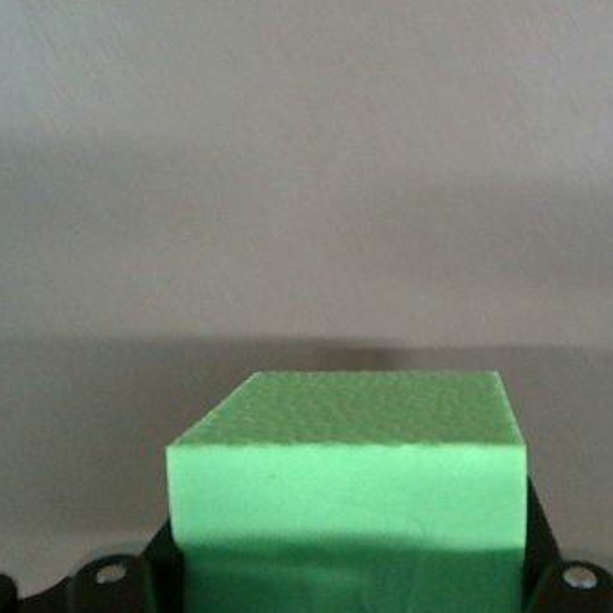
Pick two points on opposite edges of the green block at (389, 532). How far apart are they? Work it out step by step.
Real span ~ 5.8 cm
Endpoints: (175, 532), (523, 532)
Span in pixels = 523 - 175 = 348 px
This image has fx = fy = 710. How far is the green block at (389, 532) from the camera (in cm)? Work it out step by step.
Distance = focal length * real span / span in pixels = 710 * 5.8 / 348 = 11.8 cm
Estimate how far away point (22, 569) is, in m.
0.217
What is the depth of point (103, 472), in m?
0.214
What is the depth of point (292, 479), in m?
0.116
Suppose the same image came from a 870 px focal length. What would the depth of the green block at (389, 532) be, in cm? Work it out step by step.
Distance = focal length * real span / span in pixels = 870 * 5.8 / 348 = 14.5 cm
